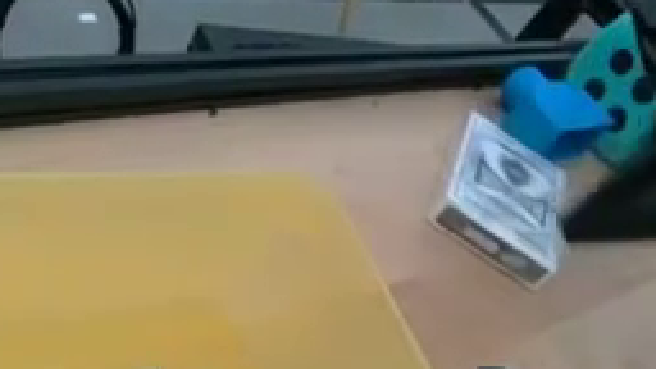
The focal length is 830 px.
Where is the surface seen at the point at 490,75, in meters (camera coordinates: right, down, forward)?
(0.101, -0.068, 0.550)

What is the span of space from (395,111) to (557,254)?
0.118 metres

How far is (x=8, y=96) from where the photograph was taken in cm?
32.0

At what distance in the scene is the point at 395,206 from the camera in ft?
1.389

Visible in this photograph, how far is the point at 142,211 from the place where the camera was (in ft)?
0.852

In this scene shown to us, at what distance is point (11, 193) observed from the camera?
228mm

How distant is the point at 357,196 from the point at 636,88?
232mm

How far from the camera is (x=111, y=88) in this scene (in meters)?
0.353

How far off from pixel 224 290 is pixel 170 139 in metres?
0.086

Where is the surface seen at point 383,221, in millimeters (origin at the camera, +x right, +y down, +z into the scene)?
(25, 19, 409)

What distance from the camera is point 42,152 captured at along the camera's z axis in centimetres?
32.8

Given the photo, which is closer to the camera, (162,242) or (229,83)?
(162,242)

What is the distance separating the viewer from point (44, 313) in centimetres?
27.4

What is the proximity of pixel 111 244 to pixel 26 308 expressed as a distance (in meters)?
0.037

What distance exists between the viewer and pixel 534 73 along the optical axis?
1.756ft

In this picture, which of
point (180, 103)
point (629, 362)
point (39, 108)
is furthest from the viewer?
point (629, 362)

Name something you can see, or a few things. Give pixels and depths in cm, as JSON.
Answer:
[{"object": "blue brick", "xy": [544, 106], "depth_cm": 51.2}, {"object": "teal dotted die", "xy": [608, 65], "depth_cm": 56.0}]

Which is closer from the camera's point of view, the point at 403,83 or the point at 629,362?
the point at 629,362
